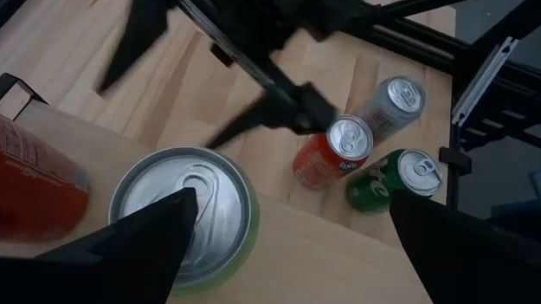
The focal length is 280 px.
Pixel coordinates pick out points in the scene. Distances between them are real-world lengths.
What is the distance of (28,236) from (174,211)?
145 millimetres

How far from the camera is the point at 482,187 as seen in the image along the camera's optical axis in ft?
4.615

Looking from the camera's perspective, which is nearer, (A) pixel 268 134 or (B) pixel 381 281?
(B) pixel 381 281

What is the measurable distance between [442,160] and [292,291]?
0.372 meters

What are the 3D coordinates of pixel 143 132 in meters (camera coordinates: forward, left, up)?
(0.381, 0.173, 0.027)

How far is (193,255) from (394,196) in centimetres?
8.1

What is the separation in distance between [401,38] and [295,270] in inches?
18.81

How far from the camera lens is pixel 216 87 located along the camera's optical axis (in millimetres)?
428

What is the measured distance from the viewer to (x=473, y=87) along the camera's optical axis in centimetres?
47.7

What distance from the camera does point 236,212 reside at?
0.387 ft

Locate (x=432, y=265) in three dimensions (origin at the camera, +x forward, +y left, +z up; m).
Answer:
(0.084, -0.049, -0.034)

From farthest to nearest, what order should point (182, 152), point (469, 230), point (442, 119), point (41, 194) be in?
point (442, 119) > point (41, 194) > point (182, 152) > point (469, 230)

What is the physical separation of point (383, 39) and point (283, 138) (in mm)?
278

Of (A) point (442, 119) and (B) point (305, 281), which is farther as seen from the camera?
(A) point (442, 119)

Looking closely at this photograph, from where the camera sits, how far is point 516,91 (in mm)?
526

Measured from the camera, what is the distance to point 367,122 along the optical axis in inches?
14.88

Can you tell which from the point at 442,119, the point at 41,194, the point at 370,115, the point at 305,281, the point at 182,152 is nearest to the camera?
the point at 182,152

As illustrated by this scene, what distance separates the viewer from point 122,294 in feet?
0.203

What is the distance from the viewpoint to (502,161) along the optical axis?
1492 millimetres

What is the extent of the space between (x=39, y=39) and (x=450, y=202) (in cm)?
66.0

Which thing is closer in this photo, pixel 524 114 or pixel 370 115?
pixel 370 115

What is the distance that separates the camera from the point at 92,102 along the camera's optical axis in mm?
381

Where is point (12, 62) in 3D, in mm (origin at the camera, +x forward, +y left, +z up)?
(378, 349, 121)
